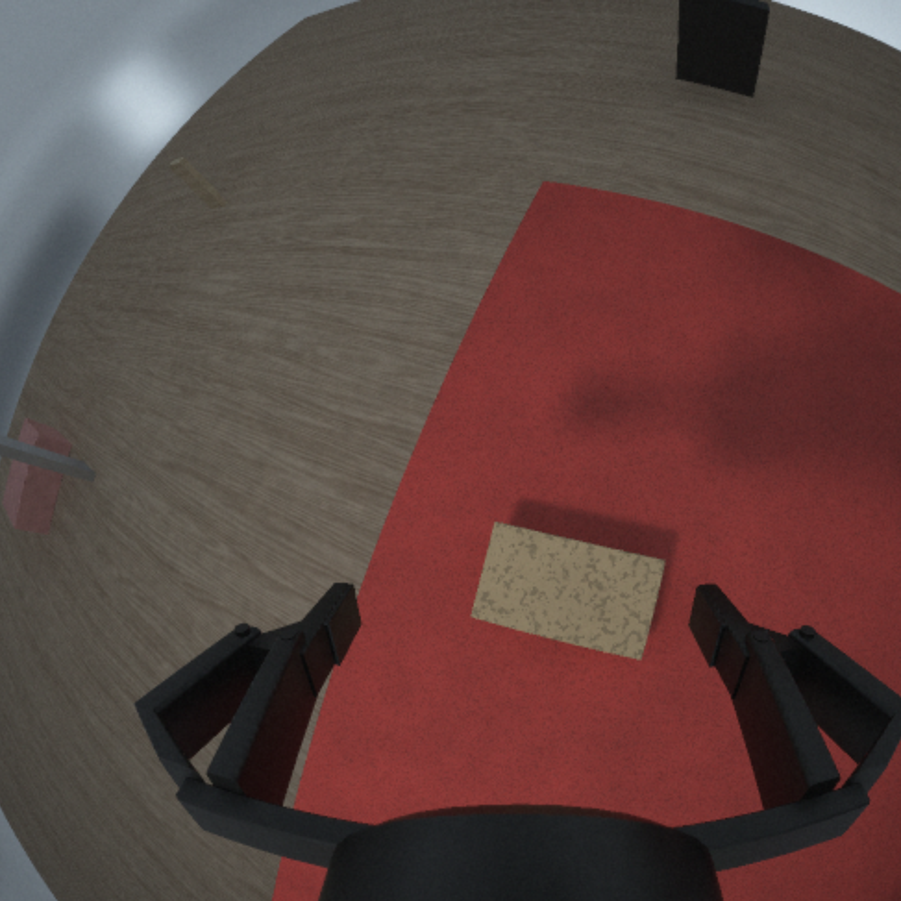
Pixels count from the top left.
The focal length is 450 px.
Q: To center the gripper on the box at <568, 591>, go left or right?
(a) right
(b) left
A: a
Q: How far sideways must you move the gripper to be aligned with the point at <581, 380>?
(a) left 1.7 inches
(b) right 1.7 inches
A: b
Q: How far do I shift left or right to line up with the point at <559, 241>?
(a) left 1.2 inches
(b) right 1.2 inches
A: b
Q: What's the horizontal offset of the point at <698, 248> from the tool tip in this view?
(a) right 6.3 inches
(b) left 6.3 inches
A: a
